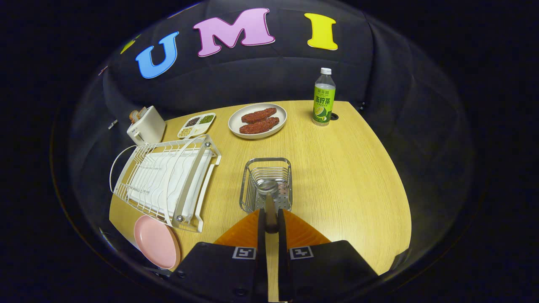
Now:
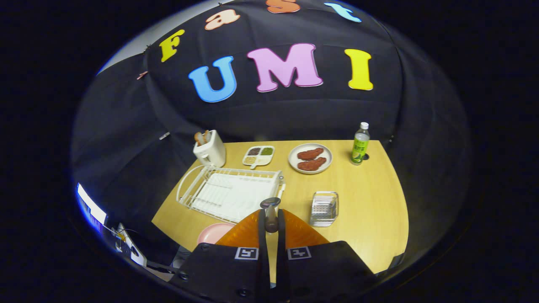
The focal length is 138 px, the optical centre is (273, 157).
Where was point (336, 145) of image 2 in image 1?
[294, 104]
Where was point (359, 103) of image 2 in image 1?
[322, 62]
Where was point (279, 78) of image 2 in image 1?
[223, 40]
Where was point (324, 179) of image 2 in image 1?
[275, 144]
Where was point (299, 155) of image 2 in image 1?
[243, 118]
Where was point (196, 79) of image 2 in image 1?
[141, 59]
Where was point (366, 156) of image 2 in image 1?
[334, 116]
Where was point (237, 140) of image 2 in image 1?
[179, 114]
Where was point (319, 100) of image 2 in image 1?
[271, 58]
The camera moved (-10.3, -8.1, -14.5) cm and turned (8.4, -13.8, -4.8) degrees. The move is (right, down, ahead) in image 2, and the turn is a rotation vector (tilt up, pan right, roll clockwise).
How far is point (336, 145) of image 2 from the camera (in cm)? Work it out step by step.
Match in image 1: (294, 104)
Lens distortion: too large to triangulate
Estimated depth ~ 67.0 cm
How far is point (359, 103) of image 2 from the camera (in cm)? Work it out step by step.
Match in image 1: (322, 62)
Lens distortion: too large to triangulate
Estimated depth ~ 62.8 cm
